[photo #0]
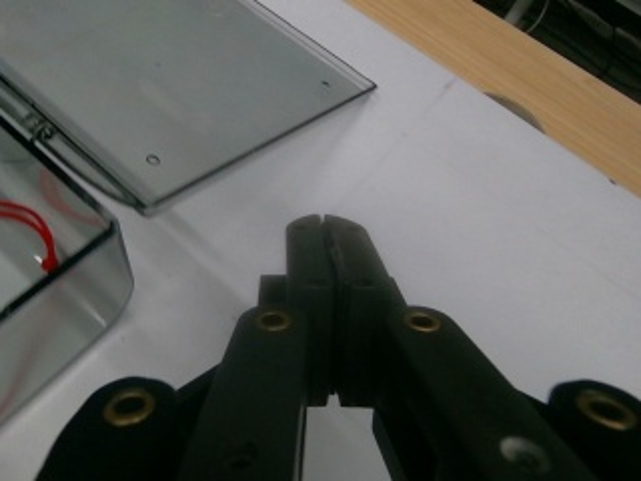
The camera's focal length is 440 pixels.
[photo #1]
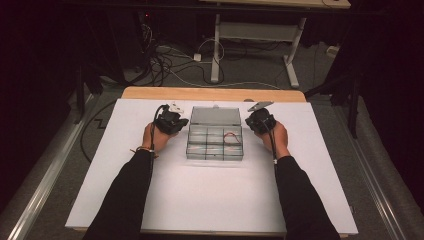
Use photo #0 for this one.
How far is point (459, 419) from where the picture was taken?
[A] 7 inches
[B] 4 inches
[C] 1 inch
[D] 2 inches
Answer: D
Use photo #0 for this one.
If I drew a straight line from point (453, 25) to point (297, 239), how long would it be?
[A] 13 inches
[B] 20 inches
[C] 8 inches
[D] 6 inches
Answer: C
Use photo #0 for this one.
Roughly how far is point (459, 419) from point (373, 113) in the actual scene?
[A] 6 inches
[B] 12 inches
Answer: A
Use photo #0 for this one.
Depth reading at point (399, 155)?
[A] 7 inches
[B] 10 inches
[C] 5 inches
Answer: A
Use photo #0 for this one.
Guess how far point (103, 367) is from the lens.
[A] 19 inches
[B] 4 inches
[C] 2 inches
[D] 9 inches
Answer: B
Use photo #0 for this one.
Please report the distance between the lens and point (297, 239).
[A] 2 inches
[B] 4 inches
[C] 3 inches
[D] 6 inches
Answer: B
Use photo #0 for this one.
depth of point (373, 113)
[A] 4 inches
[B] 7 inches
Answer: B
